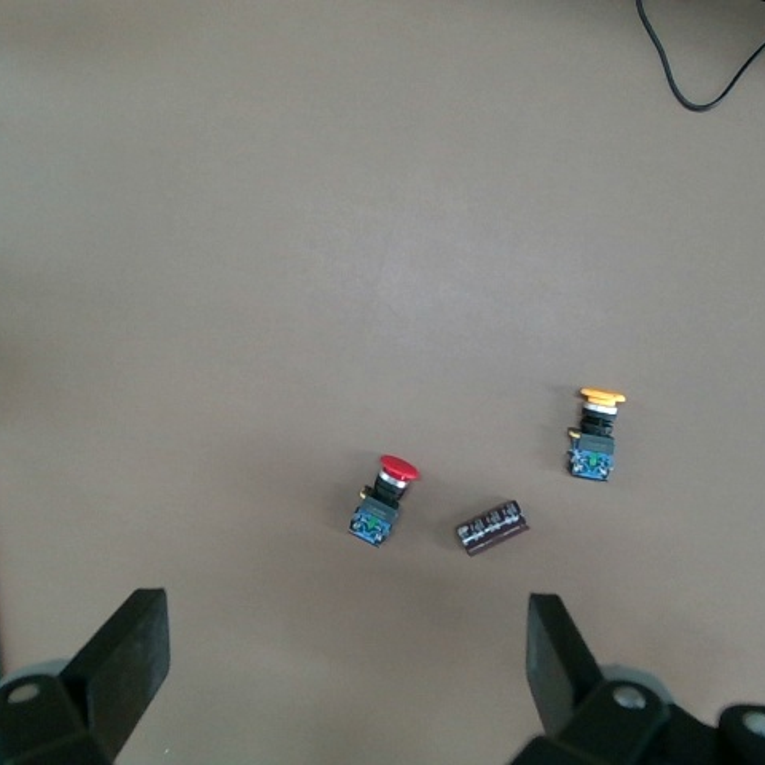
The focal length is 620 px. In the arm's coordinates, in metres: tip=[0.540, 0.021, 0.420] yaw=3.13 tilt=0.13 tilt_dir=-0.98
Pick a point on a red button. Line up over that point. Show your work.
Red button: at (384, 496)
Where the gripper would land: (412, 443)
Error right in the picture ≈ -0.025 m
Error up in the picture ≈ -0.046 m
Picture right, in the arm's axes = (cos(yaw), sin(yaw)) = (cos(3.13), sin(3.13)) = (-1.000, 0.012)
Picture up, in the arm's axes = (-sin(yaw), cos(yaw)) = (-0.012, -1.000)
Move = error right · picture right + error up · picture up = -0.025 · (-1.000, 0.012) + (-0.046) · (-0.012, -1.000) = (0.026, 0.046) m
Goal = tip + move = (0.540, 0.021) + (0.026, 0.046) = (0.566, 0.067) m
Distance to move = √(0.026² + 0.046²) = 0.053 m
Lined up before the move (within 0.02 m)? 0.053 ≥ 0.02, so no
